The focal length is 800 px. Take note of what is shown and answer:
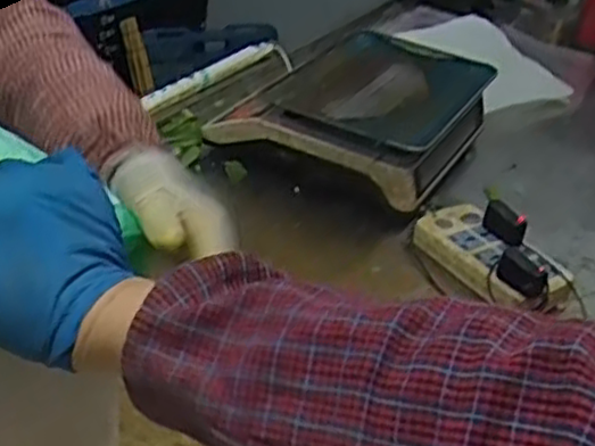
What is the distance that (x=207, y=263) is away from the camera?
368 millimetres

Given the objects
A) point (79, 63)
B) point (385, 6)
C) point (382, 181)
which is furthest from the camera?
point (385, 6)

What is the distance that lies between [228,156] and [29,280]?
2.344 feet

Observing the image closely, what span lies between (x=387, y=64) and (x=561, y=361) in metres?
0.957

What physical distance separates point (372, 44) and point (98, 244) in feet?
2.877

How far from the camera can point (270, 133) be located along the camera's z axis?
3.422 ft

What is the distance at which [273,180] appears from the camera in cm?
104.0

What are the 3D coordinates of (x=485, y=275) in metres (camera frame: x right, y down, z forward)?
(0.208, 0.059, 0.890)

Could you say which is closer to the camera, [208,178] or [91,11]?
[208,178]

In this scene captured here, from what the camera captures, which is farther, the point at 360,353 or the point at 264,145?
the point at 264,145

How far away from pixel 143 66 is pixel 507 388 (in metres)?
1.712

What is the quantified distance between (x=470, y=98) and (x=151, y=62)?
0.930 m

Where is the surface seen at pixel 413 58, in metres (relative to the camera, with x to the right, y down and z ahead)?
(0.176, -0.249, 1.219)

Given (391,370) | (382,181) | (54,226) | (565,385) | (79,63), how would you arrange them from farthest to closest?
(382,181), (79,63), (54,226), (391,370), (565,385)

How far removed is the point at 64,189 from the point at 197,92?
0.829 meters

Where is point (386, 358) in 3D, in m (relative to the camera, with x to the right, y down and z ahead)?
(0.034, 0.051, 0.305)

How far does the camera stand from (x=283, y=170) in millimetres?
1037

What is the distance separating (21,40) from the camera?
60.5 cm

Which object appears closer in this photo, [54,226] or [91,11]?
[54,226]

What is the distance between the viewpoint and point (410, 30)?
1.692 m

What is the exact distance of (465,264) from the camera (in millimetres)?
914

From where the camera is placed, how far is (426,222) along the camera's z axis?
0.971m

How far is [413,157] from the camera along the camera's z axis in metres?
1.007
